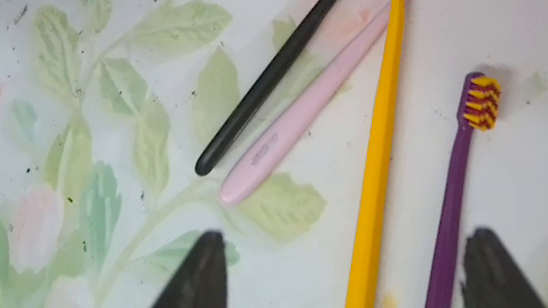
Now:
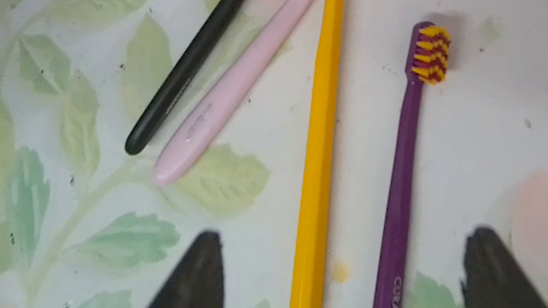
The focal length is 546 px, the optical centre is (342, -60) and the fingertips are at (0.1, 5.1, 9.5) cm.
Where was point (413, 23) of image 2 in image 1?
[465, 72]
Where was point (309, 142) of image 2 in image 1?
[364, 177]
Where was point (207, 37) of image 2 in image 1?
[273, 73]
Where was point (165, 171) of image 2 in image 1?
[230, 194]
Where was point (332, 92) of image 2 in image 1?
[387, 132]
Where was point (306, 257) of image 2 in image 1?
[358, 286]
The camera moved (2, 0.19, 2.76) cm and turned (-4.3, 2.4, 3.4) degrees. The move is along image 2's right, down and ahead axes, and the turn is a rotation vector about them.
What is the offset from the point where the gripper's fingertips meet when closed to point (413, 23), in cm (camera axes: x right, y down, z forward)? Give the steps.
Same point in image 1: (465, 72)
Lens distortion: small
Corrected for the turn = (465, 72) rotated by (4.3, -2.4, -3.4) degrees = (446, 22)
Shift in x = 446 - 413 = 33 px
Pixels from centre = 446 - 342 = 104 px
Depth = (focal length * move right - pixels from centre * move ahead) / shift = (546 * 2 - 104 * 2.76) / 33 = (1092 - 287.04) / 33 = 804.96 / 33 = 24.4 cm
Right of the camera ≈ 3.1 cm
Down from the camera ≈ 3.4 cm
Offset = (right, down, depth) - fingertips = (3.1, 3.4, 24.4) - (0.1, 5.1, 9.5) = (3.0, -1.7, 14.9) cm
Between the fingers? no
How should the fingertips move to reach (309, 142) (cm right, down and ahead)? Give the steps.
Same point in image 1: (364, 177)
Lens distortion: small
Corrected for the turn = (364, 177) rotated by (4.3, -2.4, -3.4) degrees = (353, 129)
Shift in x = 353 - 309 = 44 px
Pixels from centre = 353 - 342 = 11 px
Depth = (focal length * move right - pixels from centre * move ahead) / shift = (546 * 2 - 11 * 2.76) / 44 = (1092 - 30.36) / 44 = 1061.64 / 44 = 24.1 cm
Right of the camera ≈ -1.5 cm
Down from the camera ≈ 8.3 cm
Offset = (right, down, depth) - fingertips = (-1.5, 8.3, 24.1) - (0.1, 5.1, 9.5) = (-1.6, 3.2, 14.6) cm
Between the fingers? no
